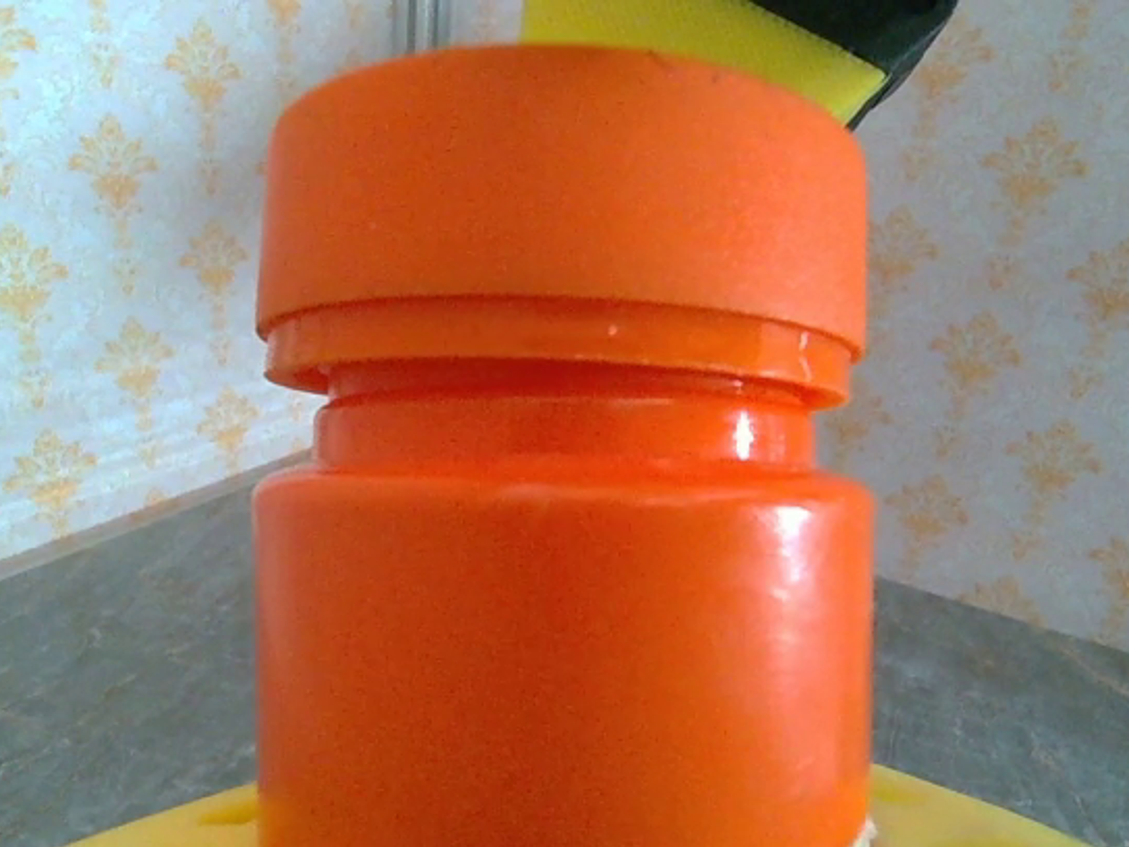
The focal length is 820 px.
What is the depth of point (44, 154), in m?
0.471
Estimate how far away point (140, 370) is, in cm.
56.2
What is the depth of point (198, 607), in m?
0.464
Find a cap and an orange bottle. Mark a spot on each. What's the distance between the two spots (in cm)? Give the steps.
Cap: pixel (528, 171), depth ≈ 4.9 cm
Orange bottle: pixel (563, 565), depth ≈ 4.8 cm
Offset across the image ≈ 2.4 cm
Depth offset = 4.9 - 4.8 = 0.1 cm
Distance = √(offset across the image² + depth offset²) = √(2.4² + 0.1²) = 2.4 cm
